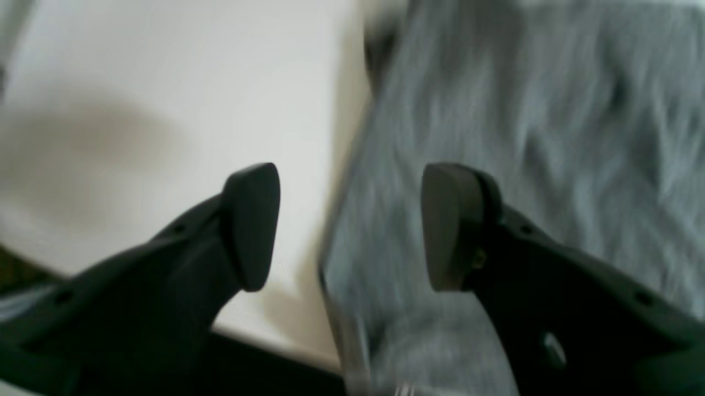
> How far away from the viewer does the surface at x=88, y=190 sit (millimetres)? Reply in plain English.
The distance between the lens and the surface at x=88, y=190 is 228 millimetres.
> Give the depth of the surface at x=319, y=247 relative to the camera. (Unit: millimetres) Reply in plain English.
Along the camera's viewing axis, the surface at x=319, y=247 is 231 millimetres out.
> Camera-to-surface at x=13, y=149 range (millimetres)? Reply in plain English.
The distance from the camera to the surface at x=13, y=149 comes out to 223 millimetres.
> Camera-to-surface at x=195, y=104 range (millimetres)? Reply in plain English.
From the viewpoint of this photo, the surface at x=195, y=104 is 231 millimetres away.
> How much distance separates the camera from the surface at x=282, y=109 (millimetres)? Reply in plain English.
The range from the camera to the surface at x=282, y=109 is 234 millimetres.
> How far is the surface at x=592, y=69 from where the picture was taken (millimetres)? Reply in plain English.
In camera coordinates, the surface at x=592, y=69 has a depth of 238 millimetres.
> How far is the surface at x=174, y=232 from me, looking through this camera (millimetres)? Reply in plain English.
From where the picture was taken, the surface at x=174, y=232 is about 74 millimetres away.
